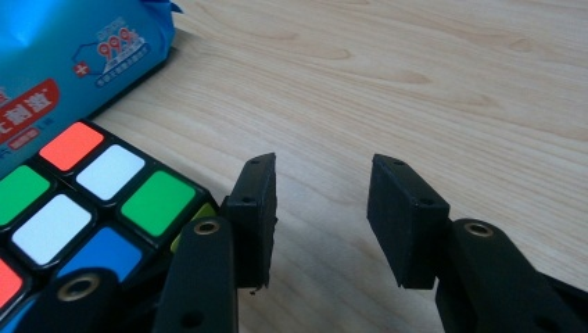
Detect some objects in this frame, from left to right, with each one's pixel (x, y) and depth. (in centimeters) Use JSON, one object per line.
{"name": "blue wet wipes package", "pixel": [61, 61], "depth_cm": 14.9}
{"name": "colorful Rubik's cube", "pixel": [89, 197], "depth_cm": 11.5}

